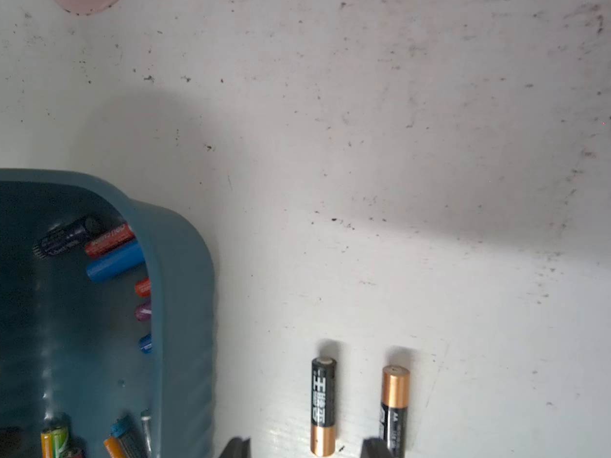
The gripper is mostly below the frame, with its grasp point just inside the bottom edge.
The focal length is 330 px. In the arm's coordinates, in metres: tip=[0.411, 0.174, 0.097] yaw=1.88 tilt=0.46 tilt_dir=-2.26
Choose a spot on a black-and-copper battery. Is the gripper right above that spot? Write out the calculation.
Black-and-copper battery: pixel (324, 364)
Spot straight below the gripper: (341, 356)
Offset right in the picture ≈ -0.008 m
Offset up in the picture ≈ -0.002 m
Picture right, in the arm's axes = (cos(yaw), sin(yaw)) = (cos(1.88), sin(1.88)) = (-0.304, 0.953)
Picture up, in the arm's axes = (-sin(yaw), cos(yaw)) = (-0.953, -0.304)
Move = offset right × picture right + offset up × picture up = -0.008 × (-0.304, 0.953) + (-0.002) × (-0.953, -0.304) = (0.004, -0.007) m
New position = tip + move = (0.411, 0.174) + (0.004, -0.007) = (0.415, 0.167) m
Distance to move = √(0.004² + (-0.007)²) = 0.008 m
Lined up (within 0.02 m)? 0.008 < 0.02, so yes
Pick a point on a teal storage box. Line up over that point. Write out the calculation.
Teal storage box: pixel (55, 327)
Spot straight below the gripper: (341, 356)
Offset right in the picture ≈ -0.203 m
Offset up in the picture ≈ 0.001 m
Picture right, in the arm's axes = (cos(yaw), sin(yaw)) = (cos(1.88), sin(1.88)) = (-0.304, 0.953)
Picture up, in the arm's axes = (-sin(yaw), cos(yaw)) = (-0.953, -0.304)
Move = offset right × picture right + offset up × picture up = -0.203 × (-0.304, 0.953) + 0.001 × (-0.953, -0.304) = (0.061, -0.194) m
New position = tip + move = (0.411, 0.174) + (0.061, -0.194) = (0.472, -0.020) m
Distance to move = √(0.061² + (-0.194)²) = 0.203 m
Already lined up (within 0.02 m)? 0.203 ≥ 0.02, so no
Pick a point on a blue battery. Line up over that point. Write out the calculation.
Blue battery: pixel (123, 258)
Spot straight below the gripper: (341, 356)
Offset right in the picture ≈ -0.132 m
Offset up in the picture ≈ 0.048 m
Picture right, in the arm's axes = (cos(yaw), sin(yaw)) = (cos(1.88), sin(1.88)) = (-0.304, 0.953)
Picture up, in the arm's axes = (-sin(yaw), cos(yaw)) = (-0.953, -0.304)
Move = offset right × picture right + offset up × picture up = -0.132 × (-0.304, 0.953) + 0.048 × (-0.953, -0.304) = (-0.006, -0.140) m
New position = tip + move = (0.411, 0.174) + (-0.006, -0.140) = (0.405, 0.034) m
Distance to move = √((-0.006)² + (-0.140)²) = 0.140 m
Already lined up (within 0.02 m)? 0.140 ≥ 0.02, so no
